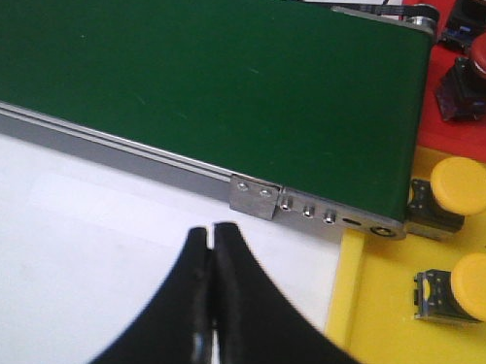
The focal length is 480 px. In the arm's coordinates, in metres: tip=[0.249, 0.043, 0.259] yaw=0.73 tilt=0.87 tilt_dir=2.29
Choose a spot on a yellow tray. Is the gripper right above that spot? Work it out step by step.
Yellow tray: at (372, 323)
Spot straight below the gripper: (220, 353)
Offset right in the picture ≈ 0.105 m
Offset up in the picture ≈ 0.016 m
Picture right, in the arm's axes = (cos(yaw), sin(yaw)) = (cos(0.73), sin(0.73)) = (0.745, 0.667)
Picture up, in the arm's axes = (-sin(yaw), cos(yaw)) = (-0.667, 0.745)
Move = offset right × picture right + offset up × picture up = 0.105 × (0.745, 0.667) + 0.016 × (-0.667, 0.745) = (0.068, 0.082) m
Goal = tip + move = (0.249, 0.043) + (0.068, 0.082) = (0.317, 0.125) m
Distance to move = √(0.068² + 0.082²) = 0.107 m
Lined up (within 0.02 m)? 0.107 ≥ 0.02, so no
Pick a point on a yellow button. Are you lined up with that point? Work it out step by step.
Yellow button: at (485, 283)
Spot straight below the gripper: (220, 353)
Offset right in the picture ≈ 0.149 m
Offset up in the picture ≈ 0.026 m
Picture right, in the arm's axes = (cos(yaw), sin(yaw)) = (cos(0.73), sin(0.73)) = (0.745, 0.667)
Picture up, in the arm's axes = (-sin(yaw), cos(yaw)) = (-0.667, 0.745)
Move = offset right × picture right + offset up × picture up = 0.149 × (0.745, 0.667) + 0.026 × (-0.667, 0.745) = (0.094, 0.119) m
Goal = tip + move = (0.249, 0.043) + (0.094, 0.119) = (0.343, 0.162) m
Distance to move = √(0.094² + 0.119²) = 0.152 m
Lined up (within 0.02 m)? 0.152 ≥ 0.02, so no
